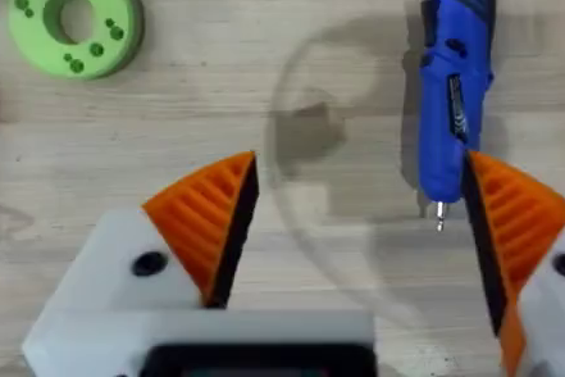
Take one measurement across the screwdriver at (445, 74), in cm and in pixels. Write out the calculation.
Real size ≈ 5.3 cm
Edges: (419, 73), (492, 76)
Size in pixels = √((492 − 419)² + (76 − 73)²) = 73 px
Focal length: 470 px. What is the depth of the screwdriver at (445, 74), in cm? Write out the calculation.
Depth = focal length × real size ÷ size in pixels = 470 × 5.3 ÷ 73 = 34.1 cm
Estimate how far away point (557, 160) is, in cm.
38.5
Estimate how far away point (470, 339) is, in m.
0.402
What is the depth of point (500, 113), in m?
0.378
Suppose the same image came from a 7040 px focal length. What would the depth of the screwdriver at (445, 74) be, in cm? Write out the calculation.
Depth = focal length × real size ÷ size in pixels = 7040 × 5.3 ÷ 73 = 511.1 cm
